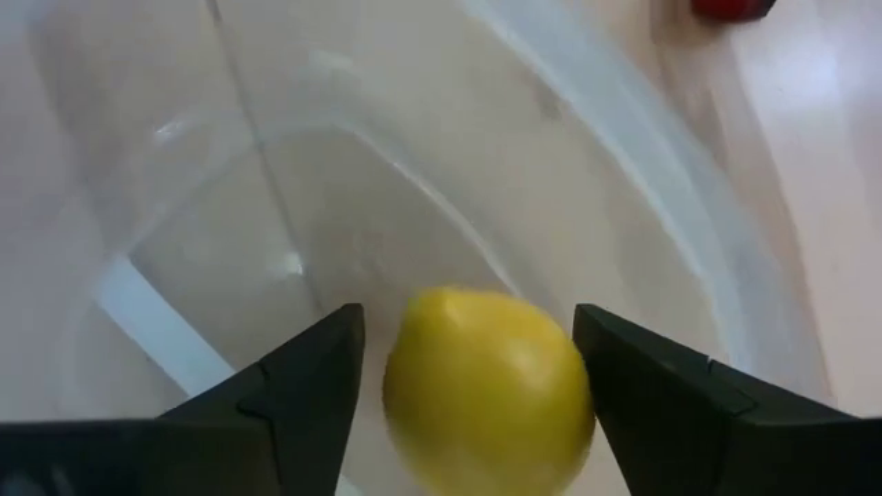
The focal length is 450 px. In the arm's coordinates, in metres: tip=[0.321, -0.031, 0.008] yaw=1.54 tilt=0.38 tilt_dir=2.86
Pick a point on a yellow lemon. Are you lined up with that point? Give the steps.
Yellow lemon: pixel (491, 386)
Spot straight below the gripper: (482, 323)
Offset right in the picture: about -0.003 m
Offset up in the picture: about -0.007 m
Picture right, in the arm's axes = (cos(yaw), sin(yaw)) = (cos(1.54), sin(1.54)) = (0.031, 1.000)
Picture up, in the arm's axes = (-sin(yaw), cos(yaw)) = (-1.000, 0.031)
Move = offset right * picture right + offset up * picture up = -0.003 * (0.031, 1.000) + (-0.007) * (-1.000, 0.031) = (0.007, -0.003) m
Target = tip + move = (0.321, -0.031) + (0.007, -0.003) = (0.328, -0.034) m
Length of the move = sqrt(0.007^2 + (-0.003)^2) = 0.008 m
Lined up (within 0.02 m)? 0.008 < 0.02, so yes
